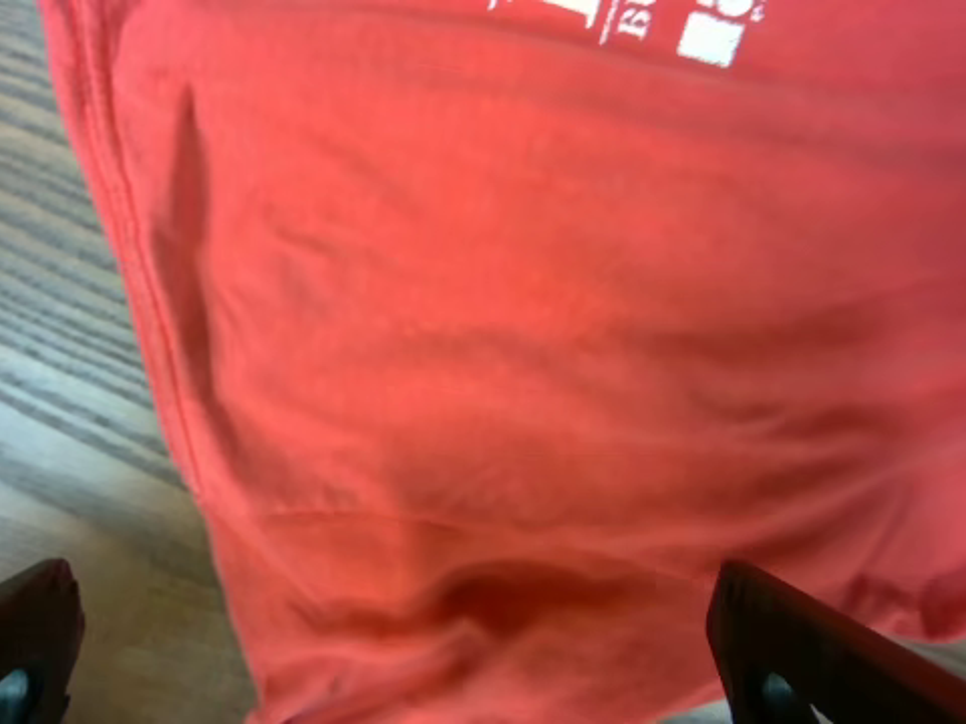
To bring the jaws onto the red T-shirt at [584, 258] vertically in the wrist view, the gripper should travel 0.6 inches up.
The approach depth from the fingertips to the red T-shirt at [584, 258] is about 4.5 inches.
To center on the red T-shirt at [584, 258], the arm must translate right.
